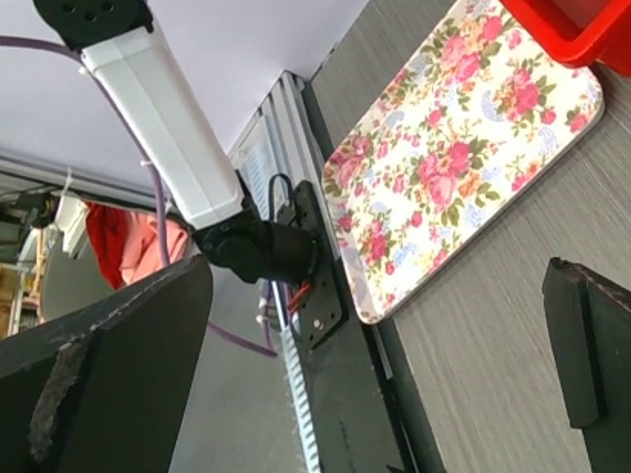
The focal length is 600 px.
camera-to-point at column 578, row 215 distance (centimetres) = 40.2
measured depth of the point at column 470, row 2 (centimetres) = 53.6
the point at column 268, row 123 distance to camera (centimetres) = 85.8
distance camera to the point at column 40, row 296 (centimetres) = 190.7
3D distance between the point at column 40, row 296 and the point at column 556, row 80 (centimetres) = 180.2
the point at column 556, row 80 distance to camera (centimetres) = 43.7
